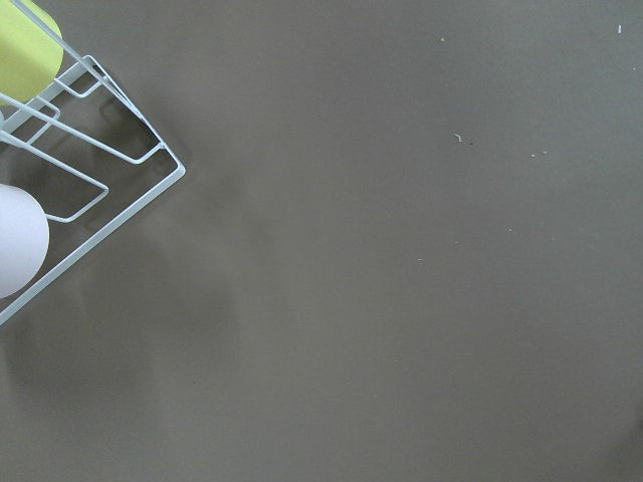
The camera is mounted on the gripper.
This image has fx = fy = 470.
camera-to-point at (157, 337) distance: 37.3 centimetres.
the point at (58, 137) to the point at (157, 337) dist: 19.4 centimetres.
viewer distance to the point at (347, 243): 37.6 centimetres.
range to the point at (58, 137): 40.0 centimetres.
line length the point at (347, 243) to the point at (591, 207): 19.5 centimetres.
